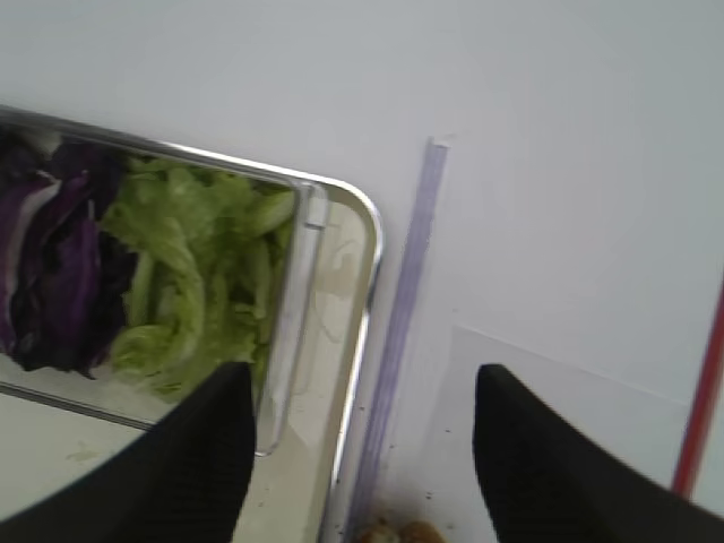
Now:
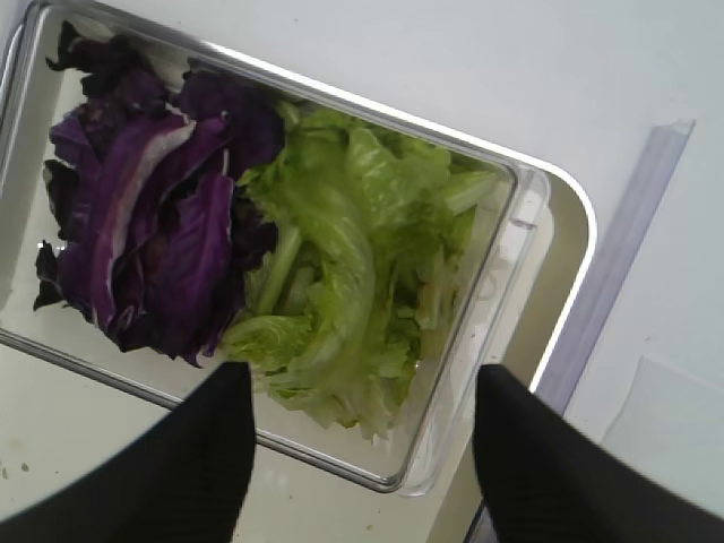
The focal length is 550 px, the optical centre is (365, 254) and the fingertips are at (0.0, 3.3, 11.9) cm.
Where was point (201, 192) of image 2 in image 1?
[75, 235]
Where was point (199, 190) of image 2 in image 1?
[73, 233]
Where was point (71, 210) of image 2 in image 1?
out of view
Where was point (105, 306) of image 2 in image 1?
[6, 333]
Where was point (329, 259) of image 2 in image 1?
[180, 274]
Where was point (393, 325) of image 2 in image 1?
[234, 319]
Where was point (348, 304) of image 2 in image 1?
[198, 307]
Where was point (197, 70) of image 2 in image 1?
[66, 143]
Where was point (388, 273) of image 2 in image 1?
[208, 274]
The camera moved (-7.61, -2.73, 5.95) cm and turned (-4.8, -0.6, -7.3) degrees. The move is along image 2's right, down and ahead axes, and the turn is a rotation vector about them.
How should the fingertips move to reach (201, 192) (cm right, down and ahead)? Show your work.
Same point in image 1: (75, 235)
Lens distortion: small
With the camera's turn undone = (75, 235) rotated by (4.8, 0.6, 7.3) degrees = (87, 152)
Disparity in x = 87 − 201 = -114 px
Pixels from centre = 87 − 365 = -278 px
Depth = (focal length × move right − pixels from centre × move ahead) / disparity = (550 × (-7.61) − (-278) × 5.95) / (-114) = (-4185.5 − (-1654.1)) / (-114) = -2531.4 / (-114) = 22.2 cm
Right of the camera = (x − centre x) × depth / focal length = (201 − 365) × 22.2 / 550 = -6.6 cm
Down from the camera = (y − centre y) × depth / focal length = (192 − 254) × 22.2 / 550 = -2.5 cm
Offset = (right, down, depth) − fingertips = (-6.6, -2.5, 22.2) − (0.0, 3.3, 11.9) = (-6.6, -5.8, 10.3) cm
Is that point where the fingertips would close? no
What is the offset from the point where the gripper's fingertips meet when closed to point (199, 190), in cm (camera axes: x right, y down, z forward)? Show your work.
Same point in image 1: (73, 233)
Lens distortion: small
With the camera's turn undone = (73, 233) rotated by (4.8, 0.6, 7.3) degrees = (86, 150)
Disparity in x = 86 − 199 = -113 px
Pixels from centre = 86 − 365 = -279 px
Depth = (focal length × move right − pixels from centre × move ahead) / disparity = (550 × (-7.61) − (-279) × 5.95) / (-113) = (-4185.5 − (-1660.05)) / (-113) = -2525.45 / (-113) = 22.3 cm
Right of the camera = (x − centre x) × depth / focal length = (199 − 365) × 22.3 / 550 = -6.7 cm
Down from the camera = (y − centre y) × depth / focal length = (190 − 254) × 22.3 / 550 = -2.6 cm
Offset = (right, down, depth) − fingertips = (-6.7, -2.6, 22.3) − (0.0, 3.3, 11.9) = (-6.7, -5.9, 10.4) cm
Is that point where the fingertips would close? no
